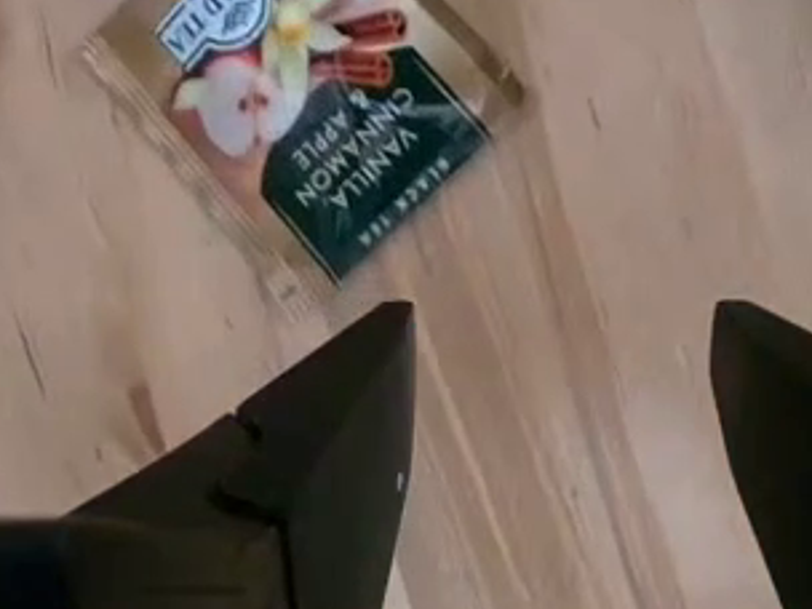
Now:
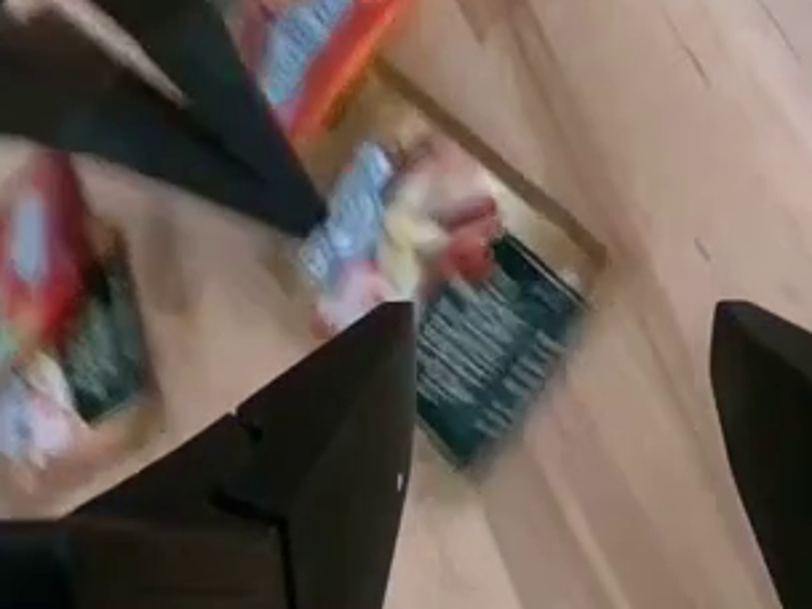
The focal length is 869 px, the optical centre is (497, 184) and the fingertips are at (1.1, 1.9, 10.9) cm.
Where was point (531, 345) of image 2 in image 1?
[428, 168]
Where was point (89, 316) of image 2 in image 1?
out of view
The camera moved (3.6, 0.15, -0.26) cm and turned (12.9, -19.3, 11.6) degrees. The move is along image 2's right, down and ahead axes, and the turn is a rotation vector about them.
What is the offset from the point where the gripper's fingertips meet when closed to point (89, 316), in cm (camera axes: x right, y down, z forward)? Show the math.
Match in image 1: out of view, so can't triangulate
Depth ≈ 23.8 cm
Right of the camera ≈ -11.3 cm
Down from the camera ≈ 3.7 cm
Offset = (right, down, depth) - fingertips = (-11.3, 3.7, 23.8) - (1.1, 1.9, 10.9) = (-12.4, 1.8, 12.9) cm
Between the fingers? no
